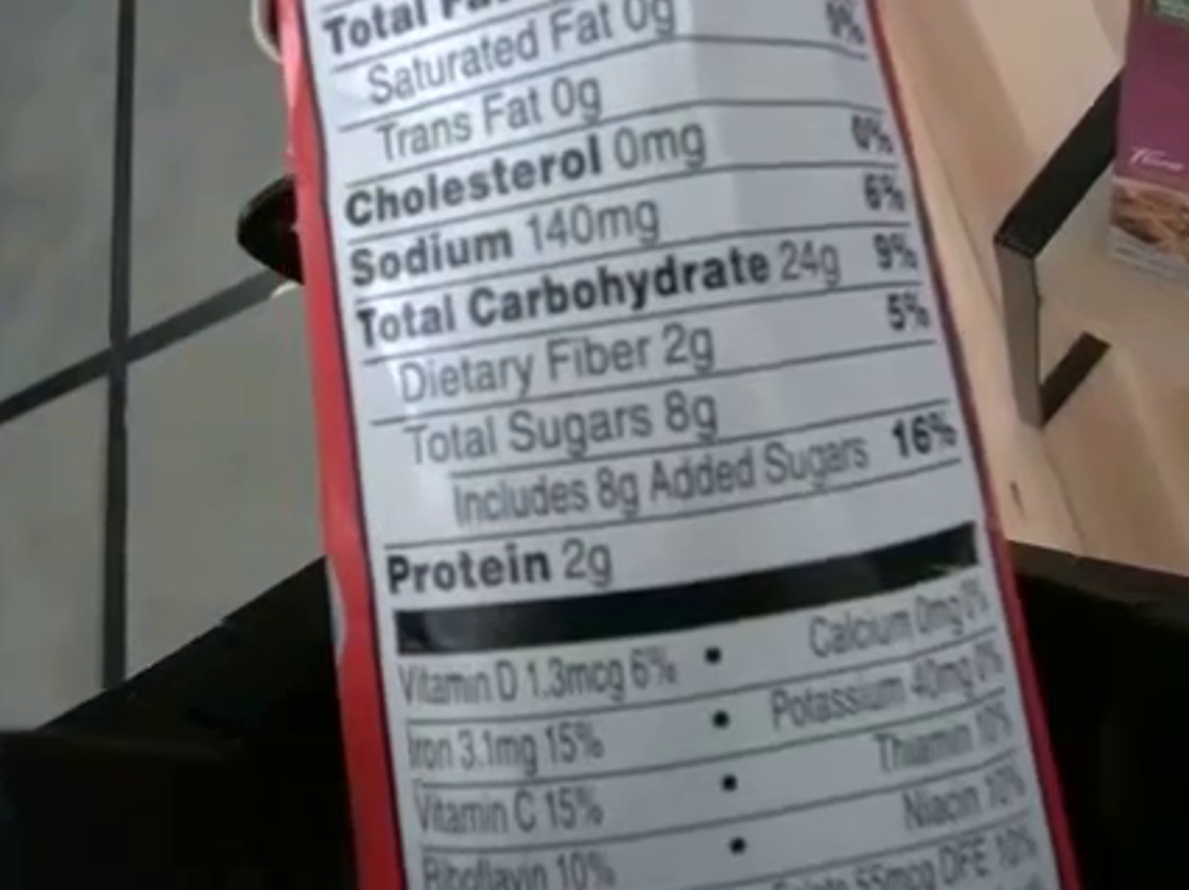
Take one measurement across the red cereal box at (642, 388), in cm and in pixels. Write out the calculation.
True span: about 4.5 cm
Opposite edges: (316, 417), (957, 361)
Apparent span = sqrt((957 - 316)^2 + (417 - 361)^2) = 643 px
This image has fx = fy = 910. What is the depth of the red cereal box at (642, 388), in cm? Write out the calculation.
Distance = focal length * true span / apparent span = 910 * 4.5 / 643 = 6.4 cm
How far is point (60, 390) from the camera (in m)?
2.198
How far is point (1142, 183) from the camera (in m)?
0.201
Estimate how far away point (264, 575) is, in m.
1.641
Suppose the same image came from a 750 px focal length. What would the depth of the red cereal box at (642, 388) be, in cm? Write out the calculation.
Distance = focal length * true span / apparent span = 750 * 4.5 / 643 = 5.2 cm
